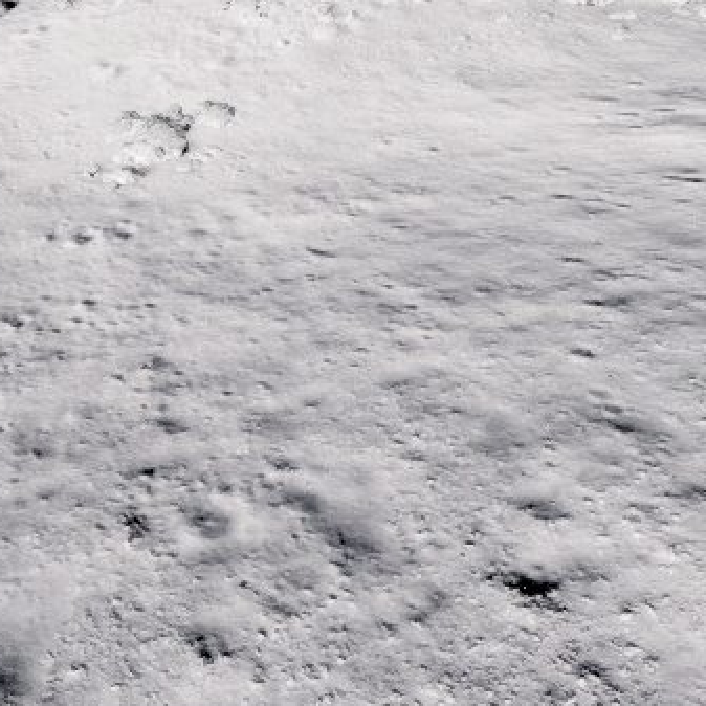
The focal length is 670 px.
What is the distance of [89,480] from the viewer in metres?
10.1

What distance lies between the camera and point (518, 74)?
71.9 feet

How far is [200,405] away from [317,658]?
5.13m

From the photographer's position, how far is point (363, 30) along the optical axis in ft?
82.3

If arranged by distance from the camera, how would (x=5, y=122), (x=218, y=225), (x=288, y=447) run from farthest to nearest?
(x=5, y=122) > (x=218, y=225) > (x=288, y=447)

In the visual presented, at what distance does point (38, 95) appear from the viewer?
84.6 ft

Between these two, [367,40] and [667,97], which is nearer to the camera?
[667,97]

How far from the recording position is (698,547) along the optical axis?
7666 mm

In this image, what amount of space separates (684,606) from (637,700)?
1.17m

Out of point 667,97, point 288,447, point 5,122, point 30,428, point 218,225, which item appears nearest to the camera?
point 288,447

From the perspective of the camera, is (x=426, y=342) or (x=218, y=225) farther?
(x=218, y=225)

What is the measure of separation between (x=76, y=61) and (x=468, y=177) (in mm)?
19862

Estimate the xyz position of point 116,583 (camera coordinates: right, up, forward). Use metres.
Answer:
(-2.91, -2.78, 8.42)

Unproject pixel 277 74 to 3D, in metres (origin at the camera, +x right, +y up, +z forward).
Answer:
(-2.81, 10.36, 23.90)

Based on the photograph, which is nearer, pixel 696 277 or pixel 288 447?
pixel 288 447

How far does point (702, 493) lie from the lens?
324 inches

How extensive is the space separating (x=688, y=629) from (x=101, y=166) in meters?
20.1

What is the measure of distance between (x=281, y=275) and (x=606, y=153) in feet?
29.6

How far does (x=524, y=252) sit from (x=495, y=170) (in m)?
4.51

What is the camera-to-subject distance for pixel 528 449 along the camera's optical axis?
9.22 m

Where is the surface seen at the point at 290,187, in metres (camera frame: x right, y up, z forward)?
(-1.79, 4.70, 18.43)

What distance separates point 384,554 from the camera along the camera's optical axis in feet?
26.9

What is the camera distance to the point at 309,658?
725 cm
